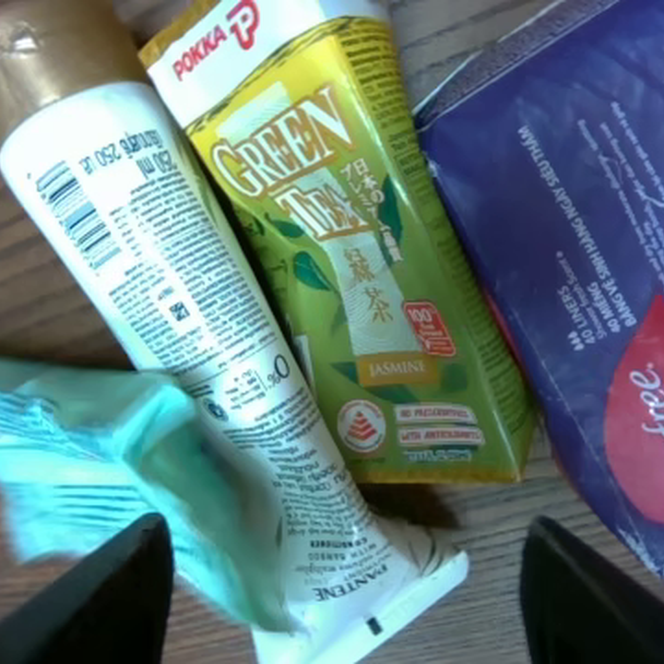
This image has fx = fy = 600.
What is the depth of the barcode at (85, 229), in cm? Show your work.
True span ≈ 2.6 cm
Edge pixels: (48, 172), (107, 261)
Apparent span = √((107 - 48)² + (261 - 172)²) = 107 px
Distance from the camera = focal length × true span / apparent span = 600 × 2.6 / 107 = 14.6 cm
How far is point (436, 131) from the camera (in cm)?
13.0
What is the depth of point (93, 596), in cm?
6.7
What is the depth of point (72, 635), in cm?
6.2
